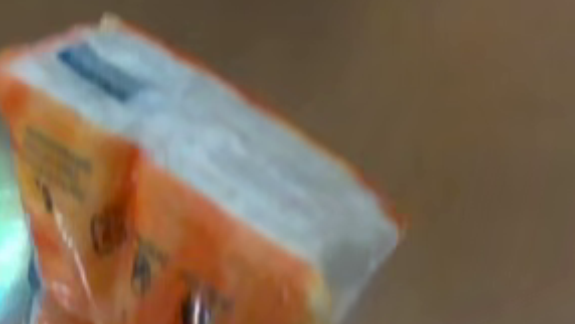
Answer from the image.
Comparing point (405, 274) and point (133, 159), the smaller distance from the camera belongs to point (133, 159).
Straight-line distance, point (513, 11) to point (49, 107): 5.2 inches.
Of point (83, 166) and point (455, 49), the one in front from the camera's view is point (83, 166).
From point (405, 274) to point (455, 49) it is 2.6 inches.
